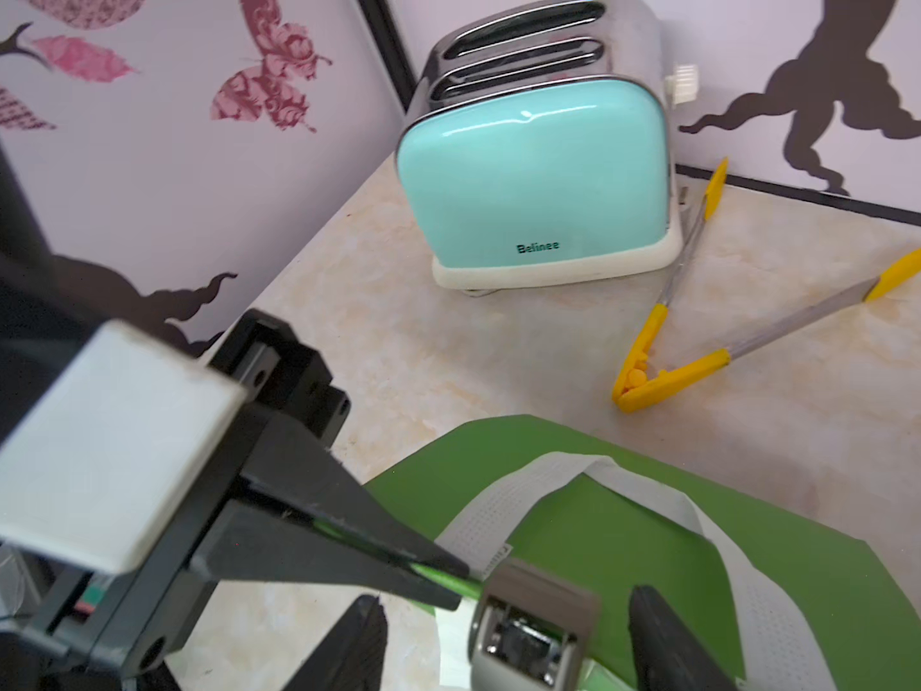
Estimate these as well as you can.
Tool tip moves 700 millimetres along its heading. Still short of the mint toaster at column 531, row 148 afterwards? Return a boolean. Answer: False
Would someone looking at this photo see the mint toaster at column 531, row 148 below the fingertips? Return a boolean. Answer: False
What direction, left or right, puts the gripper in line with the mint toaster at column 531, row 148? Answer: Right
